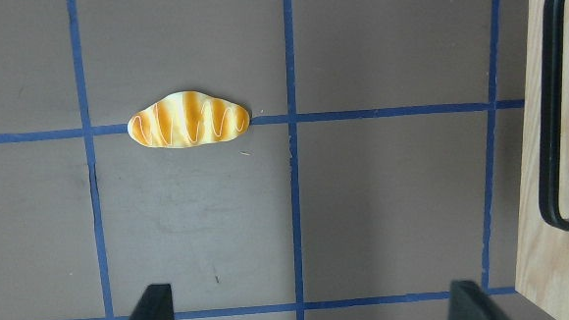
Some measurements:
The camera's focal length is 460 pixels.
TCP line-up move for the handle located at (554,103) (centimeters; use signs: + is right and up): 17.7, 5.7
forward distance from fingertips along the approach axis to the handle located at (554,103) (centimeters): 17.8
